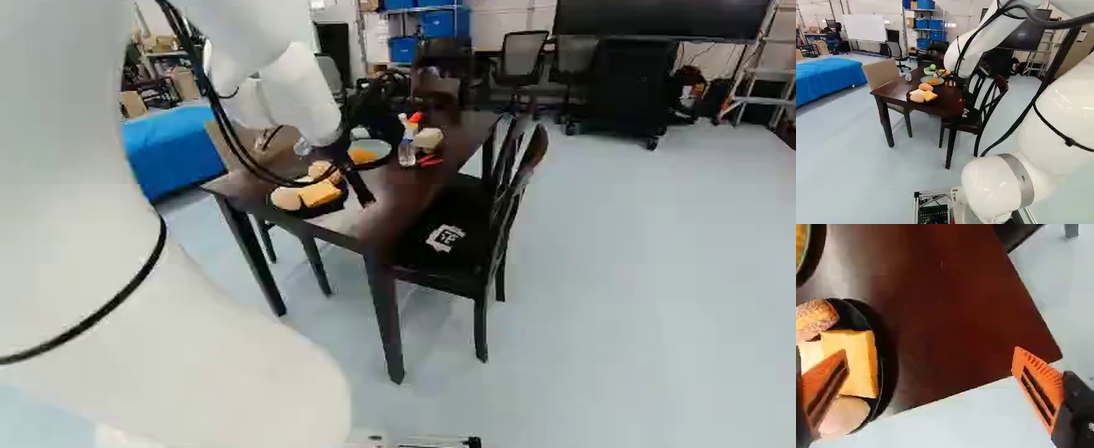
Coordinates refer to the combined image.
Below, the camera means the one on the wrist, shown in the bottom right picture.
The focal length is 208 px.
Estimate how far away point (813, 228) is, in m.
0.44
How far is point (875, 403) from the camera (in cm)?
34.6
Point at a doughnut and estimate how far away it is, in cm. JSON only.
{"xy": [805, 322], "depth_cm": 35.8}
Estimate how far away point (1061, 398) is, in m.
0.12
